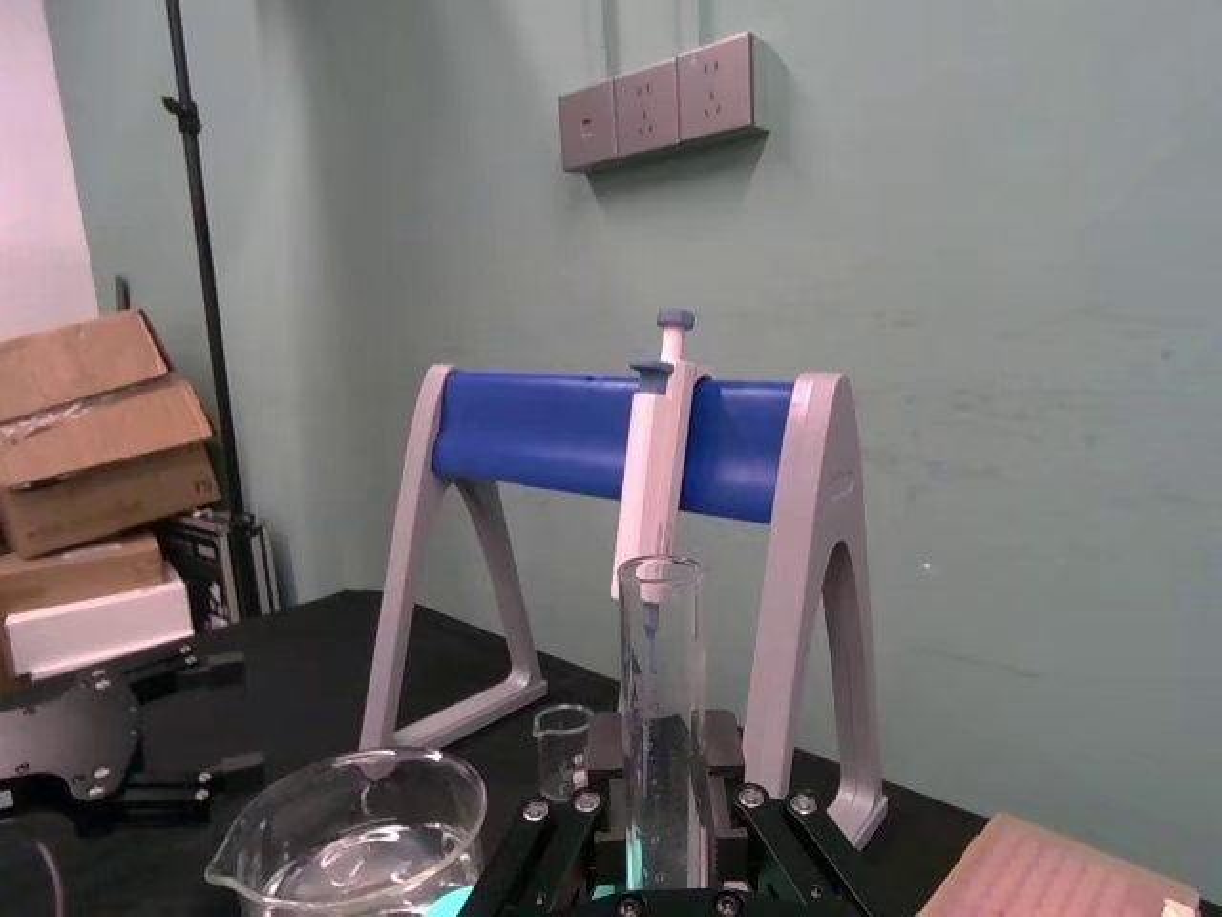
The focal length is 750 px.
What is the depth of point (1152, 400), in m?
0.592
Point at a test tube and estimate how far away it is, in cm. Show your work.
Location: (659, 587)
Opposite edges: (623, 723), (701, 721)
Span in pixels = sqrt((701 - 623)**2 + (723 - 721)**2) = 78 px
Real span ~ 1.6 cm
Depth = focal length * real span / span in pixels = 750 * 1.6 / 78 = 15.4 cm
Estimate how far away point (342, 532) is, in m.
1.506
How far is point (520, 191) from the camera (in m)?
1.016
